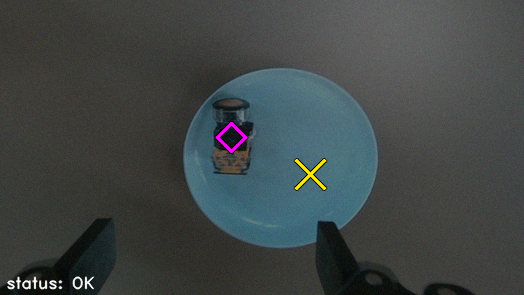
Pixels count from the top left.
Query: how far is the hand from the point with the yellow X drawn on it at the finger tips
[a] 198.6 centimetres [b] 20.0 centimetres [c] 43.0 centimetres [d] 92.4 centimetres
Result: [b]
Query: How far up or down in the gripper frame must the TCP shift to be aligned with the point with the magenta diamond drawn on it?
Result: 1.2 centimetres up
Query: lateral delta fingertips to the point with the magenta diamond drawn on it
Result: 0.4 centimetres to the right
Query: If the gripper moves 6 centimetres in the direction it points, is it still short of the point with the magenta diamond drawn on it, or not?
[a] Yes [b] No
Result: [a]
